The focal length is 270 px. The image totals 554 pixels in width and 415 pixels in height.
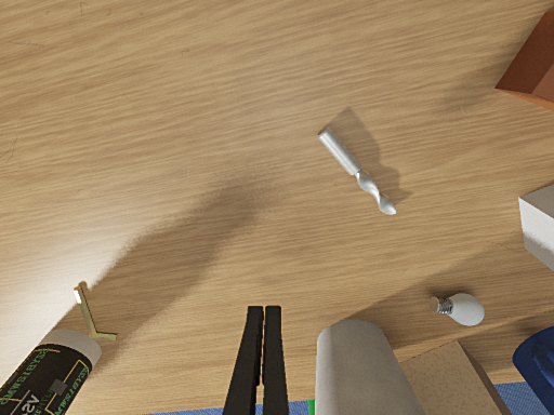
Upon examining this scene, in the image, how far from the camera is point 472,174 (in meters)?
0.17

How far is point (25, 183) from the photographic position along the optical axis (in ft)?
0.59

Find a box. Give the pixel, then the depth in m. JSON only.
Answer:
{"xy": [452, 383], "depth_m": 0.227}

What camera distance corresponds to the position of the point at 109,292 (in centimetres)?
22.8

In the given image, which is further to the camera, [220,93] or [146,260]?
[146,260]

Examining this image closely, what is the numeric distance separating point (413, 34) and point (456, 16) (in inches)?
0.77

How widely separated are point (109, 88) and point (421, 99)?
17.2 cm

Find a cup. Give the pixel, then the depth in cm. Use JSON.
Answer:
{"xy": [360, 373], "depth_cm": 19.2}

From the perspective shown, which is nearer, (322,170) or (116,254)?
(322,170)

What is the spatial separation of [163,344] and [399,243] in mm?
238

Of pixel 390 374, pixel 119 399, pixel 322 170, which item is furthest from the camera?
pixel 119 399

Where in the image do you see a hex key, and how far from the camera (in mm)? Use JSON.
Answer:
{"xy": [89, 318], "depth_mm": 240}

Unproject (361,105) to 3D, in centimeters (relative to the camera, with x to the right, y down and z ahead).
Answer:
(4.7, -5.7, 14.9)

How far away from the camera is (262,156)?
165 millimetres

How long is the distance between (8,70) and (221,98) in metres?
0.12

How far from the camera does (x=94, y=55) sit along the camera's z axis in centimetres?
14.0

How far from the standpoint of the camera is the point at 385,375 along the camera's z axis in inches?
7.51

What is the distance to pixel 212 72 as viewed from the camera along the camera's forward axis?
143 mm

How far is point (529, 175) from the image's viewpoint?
167mm

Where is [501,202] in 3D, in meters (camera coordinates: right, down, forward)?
(0.148, -0.003, 0.176)

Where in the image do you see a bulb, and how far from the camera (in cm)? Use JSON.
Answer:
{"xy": [459, 308], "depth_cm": 20.2}
